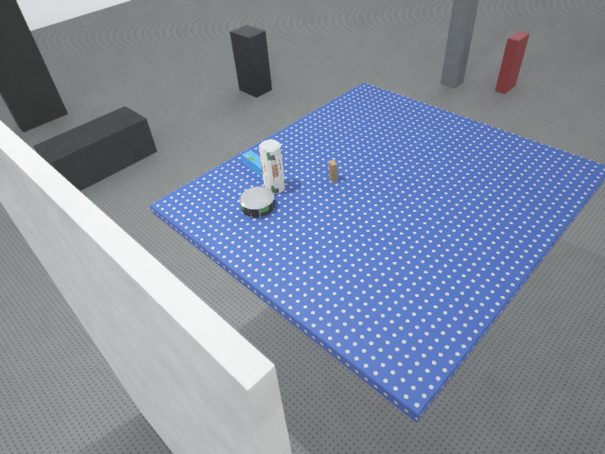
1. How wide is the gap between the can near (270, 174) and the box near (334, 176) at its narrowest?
11.8 centimetres
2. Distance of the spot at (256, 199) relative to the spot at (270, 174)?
7.2 centimetres
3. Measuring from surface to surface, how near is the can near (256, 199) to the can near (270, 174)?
1.2 centimetres
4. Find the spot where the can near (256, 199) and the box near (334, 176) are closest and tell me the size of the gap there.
16.2 centimetres
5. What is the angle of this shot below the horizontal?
43°
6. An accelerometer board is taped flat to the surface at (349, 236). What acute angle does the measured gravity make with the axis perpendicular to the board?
0°
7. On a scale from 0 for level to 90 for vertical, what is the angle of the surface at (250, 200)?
0°
